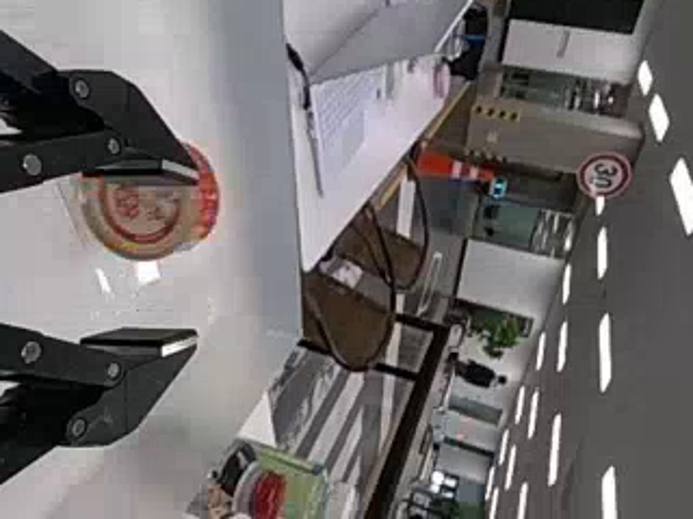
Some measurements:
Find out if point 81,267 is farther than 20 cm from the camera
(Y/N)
Y
